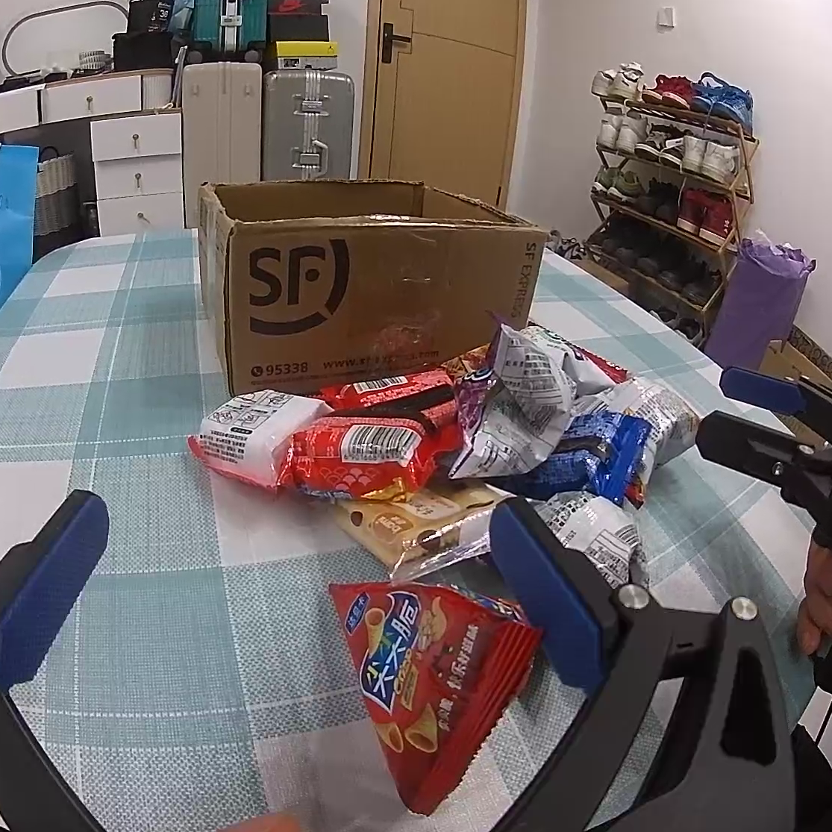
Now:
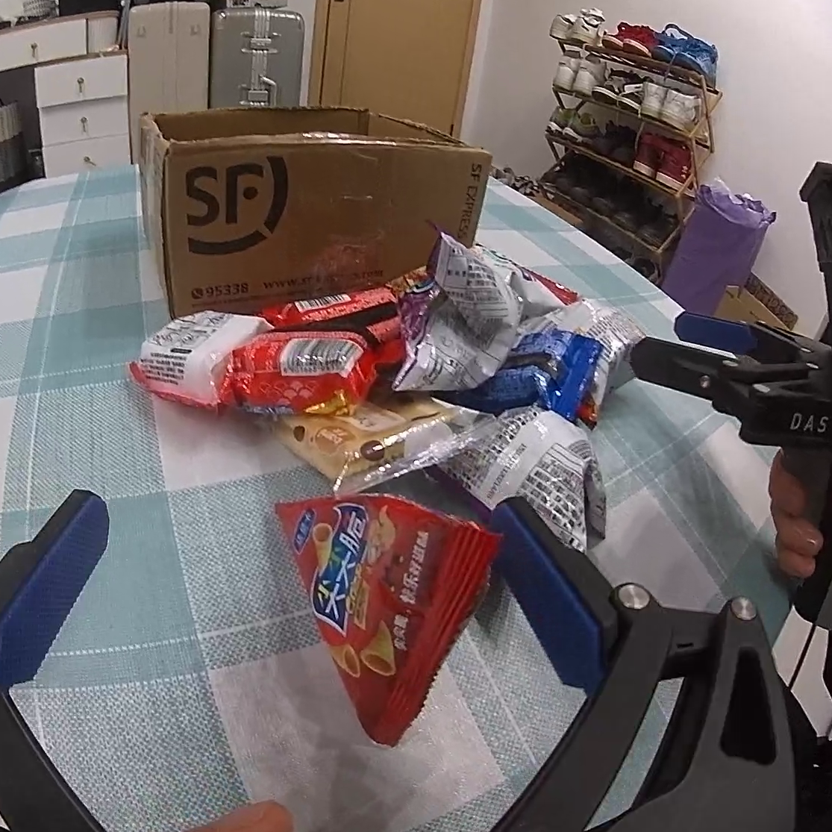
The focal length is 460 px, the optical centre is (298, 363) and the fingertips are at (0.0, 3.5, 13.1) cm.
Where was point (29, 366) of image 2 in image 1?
[85, 431]
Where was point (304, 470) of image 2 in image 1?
[358, 551]
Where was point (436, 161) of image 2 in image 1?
[492, 242]
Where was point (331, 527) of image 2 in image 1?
[384, 613]
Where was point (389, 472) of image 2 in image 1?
[443, 560]
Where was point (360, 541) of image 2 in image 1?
[412, 628]
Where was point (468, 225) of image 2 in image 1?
[522, 304]
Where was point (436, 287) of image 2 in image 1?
[494, 377]
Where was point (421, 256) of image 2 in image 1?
[478, 339]
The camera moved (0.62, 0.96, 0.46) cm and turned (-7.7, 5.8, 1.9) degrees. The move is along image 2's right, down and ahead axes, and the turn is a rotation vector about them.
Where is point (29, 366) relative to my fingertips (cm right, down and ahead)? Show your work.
In image 1: (85, 431)
Lens distortion: too large to triangulate
Depth ~ 22.4 cm
Right of the camera ~ -14.9 cm
Down from the camera ~ 0.2 cm
From the fingertips = (right, down, depth) - fingertips = (-14.9, 0.2, 22.4) - (0.0, 3.5, 13.1) = (-14.9, -3.3, 9.3) cm
Between the fingers? no
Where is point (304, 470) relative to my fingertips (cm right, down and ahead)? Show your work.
In image 1: (358, 551)
Lens distortion: too large to triangulate
Depth ~ 19.1 cm
Right of the camera = (x - centre x) * depth / focal length = (304 - 298) * 19.1 / 460 = 0.2 cm
Down from the camera = (y - centre y) * depth / focal length = (470 - 363) * 19.1 / 460 = 4.4 cm
From the fingertips = (right, down, depth) - fingertips = (0.2, 4.4, 19.1) - (0.0, 3.5, 13.1) = (0.2, 0.9, 6.0) cm
Between the fingers? no
